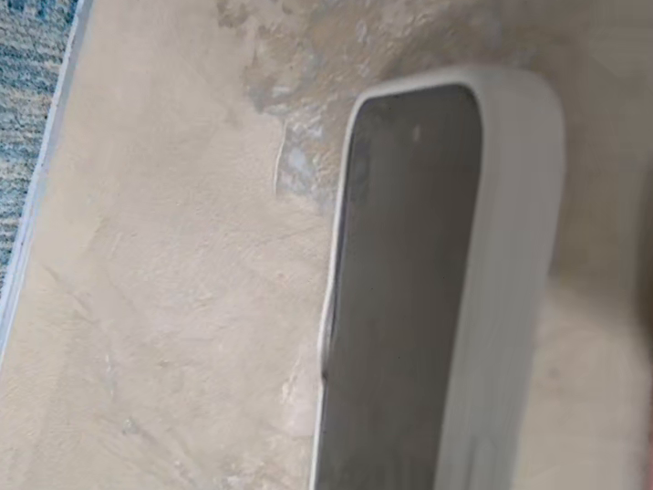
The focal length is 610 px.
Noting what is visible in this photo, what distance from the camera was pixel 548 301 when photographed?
12.9 cm

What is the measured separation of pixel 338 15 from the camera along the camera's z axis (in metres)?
0.149

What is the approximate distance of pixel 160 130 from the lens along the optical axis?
0.593 ft

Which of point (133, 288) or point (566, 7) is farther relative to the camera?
point (133, 288)

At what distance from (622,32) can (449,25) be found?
35 mm

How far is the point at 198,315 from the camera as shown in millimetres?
180

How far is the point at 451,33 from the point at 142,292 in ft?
0.380

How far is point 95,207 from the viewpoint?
19.8cm

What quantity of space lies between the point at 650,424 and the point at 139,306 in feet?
0.468

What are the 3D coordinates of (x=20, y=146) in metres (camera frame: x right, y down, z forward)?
(-0.136, -0.040, 0.274)

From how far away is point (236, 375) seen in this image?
17.5 cm

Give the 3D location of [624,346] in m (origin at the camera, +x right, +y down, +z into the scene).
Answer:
(0.060, 0.019, 0.123)

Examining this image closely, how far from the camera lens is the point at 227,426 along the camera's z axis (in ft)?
0.584

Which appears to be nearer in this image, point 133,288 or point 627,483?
point 627,483

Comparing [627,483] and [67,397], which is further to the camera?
[67,397]

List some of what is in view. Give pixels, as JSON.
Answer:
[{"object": "white-cased phone", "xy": [425, 401]}]

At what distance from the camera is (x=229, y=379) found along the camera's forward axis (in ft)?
0.578

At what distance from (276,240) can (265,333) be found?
2.5 centimetres
